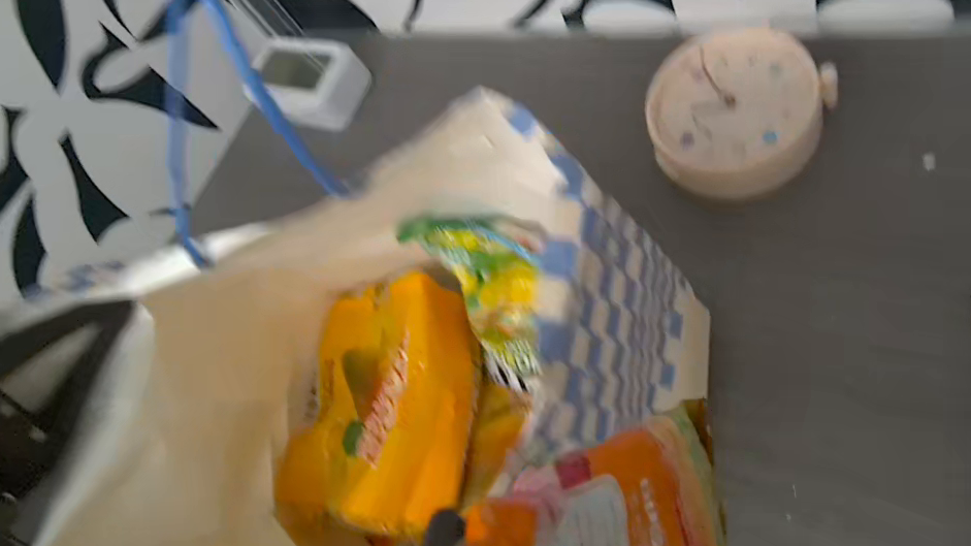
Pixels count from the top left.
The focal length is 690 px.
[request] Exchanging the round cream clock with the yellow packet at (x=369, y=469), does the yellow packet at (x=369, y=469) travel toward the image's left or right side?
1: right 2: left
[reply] 1
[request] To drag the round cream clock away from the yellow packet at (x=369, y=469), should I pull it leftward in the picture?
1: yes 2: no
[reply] 2
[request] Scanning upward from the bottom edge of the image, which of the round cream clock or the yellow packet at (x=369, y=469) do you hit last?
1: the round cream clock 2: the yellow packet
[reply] 1
